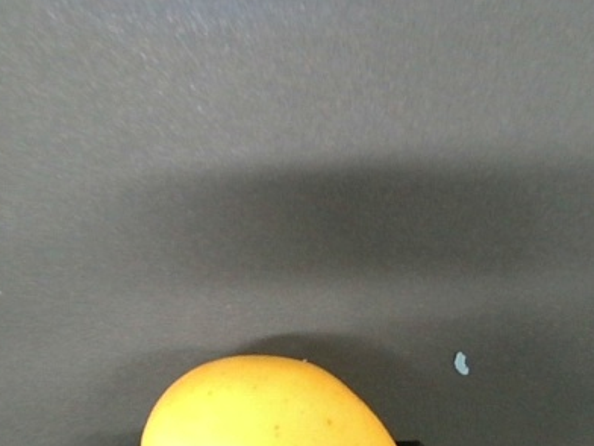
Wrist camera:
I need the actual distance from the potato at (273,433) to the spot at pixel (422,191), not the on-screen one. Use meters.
~0.071m
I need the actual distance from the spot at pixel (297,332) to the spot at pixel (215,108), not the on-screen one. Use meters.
~0.061m
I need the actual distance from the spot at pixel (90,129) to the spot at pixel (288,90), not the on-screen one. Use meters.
~0.050m
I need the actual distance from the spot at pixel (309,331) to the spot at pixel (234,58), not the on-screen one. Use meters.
~0.072m
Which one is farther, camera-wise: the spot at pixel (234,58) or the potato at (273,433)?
the spot at pixel (234,58)
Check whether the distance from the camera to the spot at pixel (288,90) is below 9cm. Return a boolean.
false
